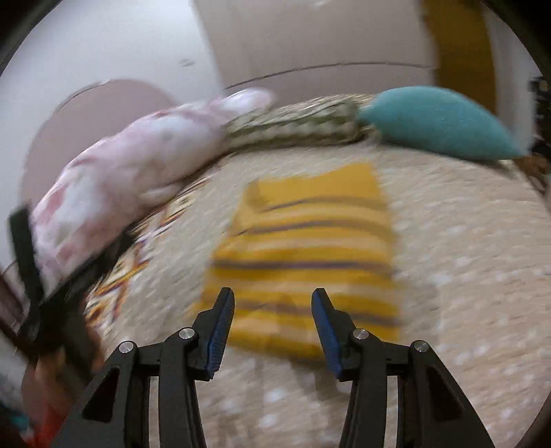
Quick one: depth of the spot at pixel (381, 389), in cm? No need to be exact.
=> 5 cm, roughly.
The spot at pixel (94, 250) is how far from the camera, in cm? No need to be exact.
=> The depth is 38 cm.
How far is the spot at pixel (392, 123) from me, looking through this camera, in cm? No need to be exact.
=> Approximately 35 cm.
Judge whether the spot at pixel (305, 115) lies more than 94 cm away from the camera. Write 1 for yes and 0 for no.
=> 0
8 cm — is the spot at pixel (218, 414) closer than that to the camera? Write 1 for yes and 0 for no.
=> 0
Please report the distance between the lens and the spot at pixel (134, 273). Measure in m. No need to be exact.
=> Close to 0.34 m.
